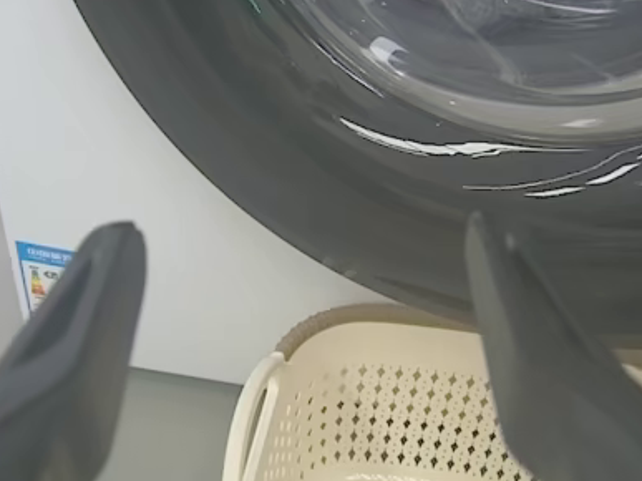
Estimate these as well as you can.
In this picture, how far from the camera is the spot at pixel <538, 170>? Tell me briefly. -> Along the camera's viewing axis, the spot at pixel <538, 170> is 0.433m out.
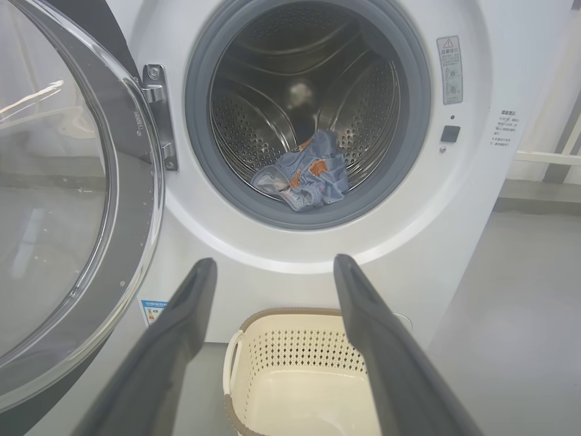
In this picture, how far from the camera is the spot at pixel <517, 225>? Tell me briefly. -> Along the camera's viewing axis, the spot at pixel <517, 225> is 1.253m out.
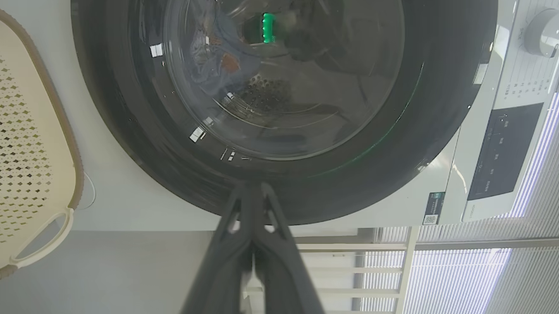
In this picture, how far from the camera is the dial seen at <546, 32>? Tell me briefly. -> Along the camera's viewing axis, the dial seen at <546, 32> is 0.374m out.
